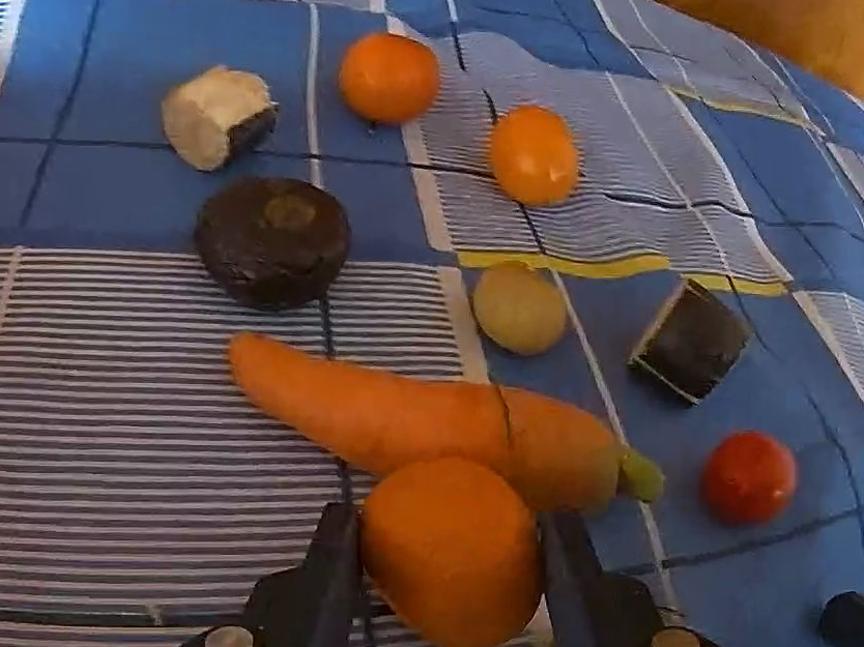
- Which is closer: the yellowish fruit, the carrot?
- The carrot
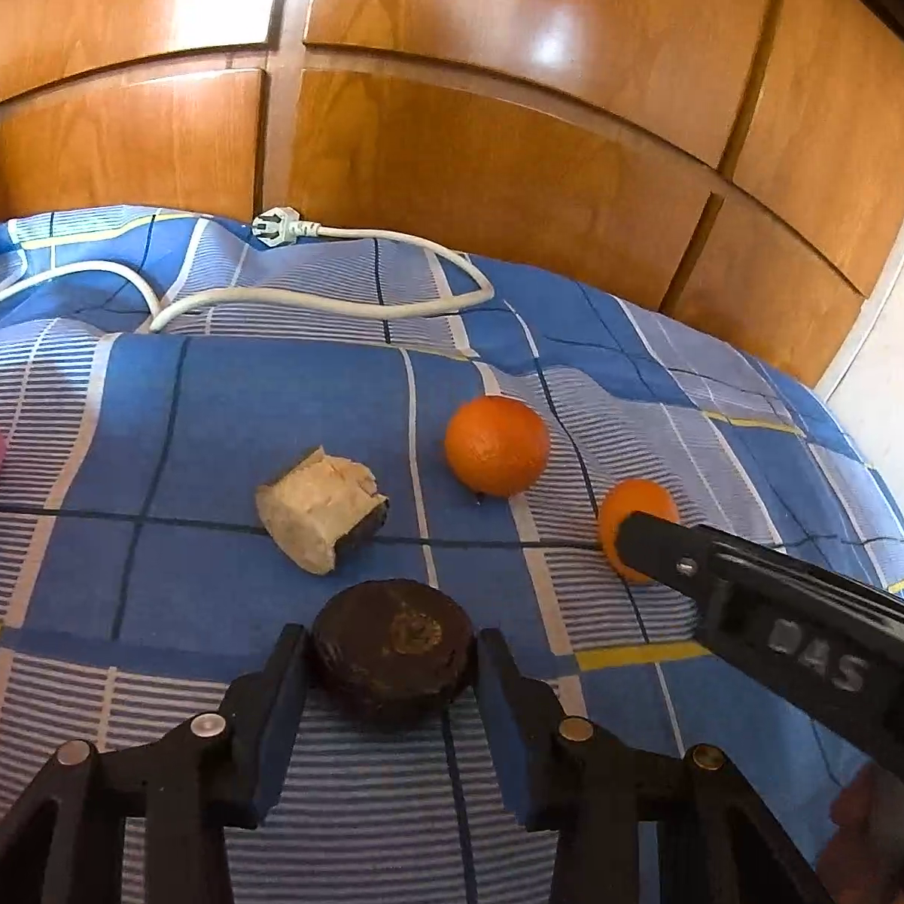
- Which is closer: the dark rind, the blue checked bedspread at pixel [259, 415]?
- The dark rind
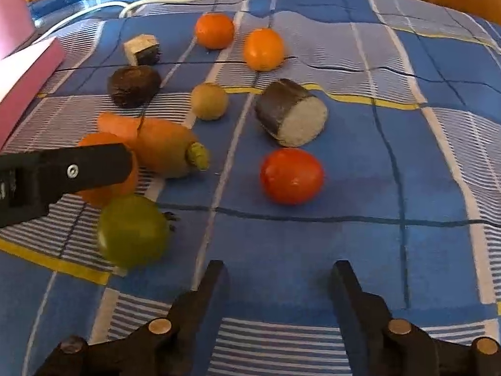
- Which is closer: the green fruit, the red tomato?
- The green fruit
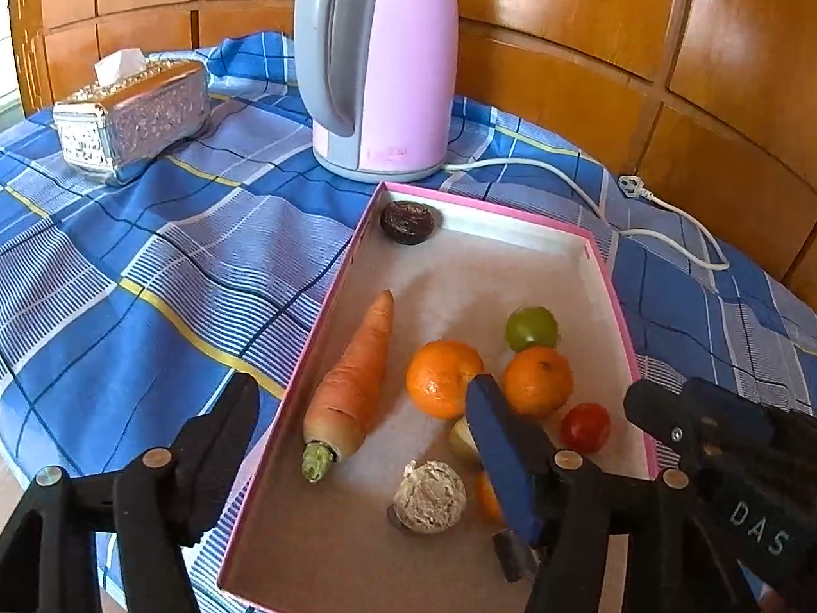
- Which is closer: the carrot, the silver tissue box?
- The carrot
